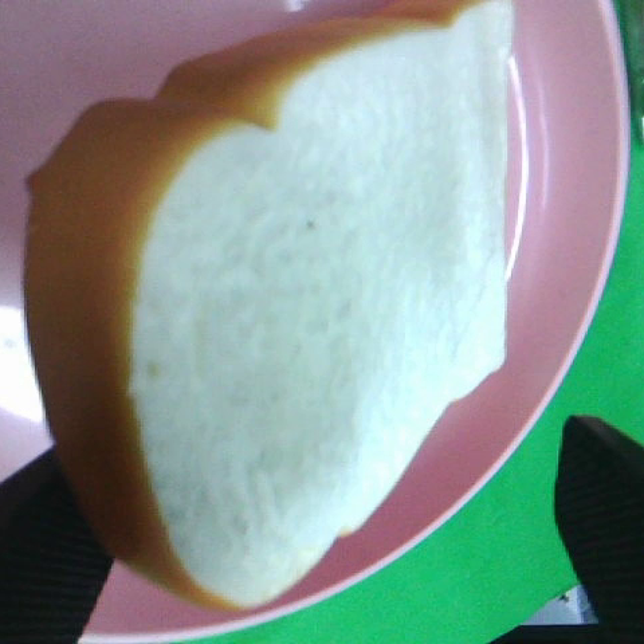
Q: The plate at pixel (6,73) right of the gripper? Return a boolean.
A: false
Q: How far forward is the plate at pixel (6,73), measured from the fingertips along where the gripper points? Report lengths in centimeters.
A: 3.7 centimeters
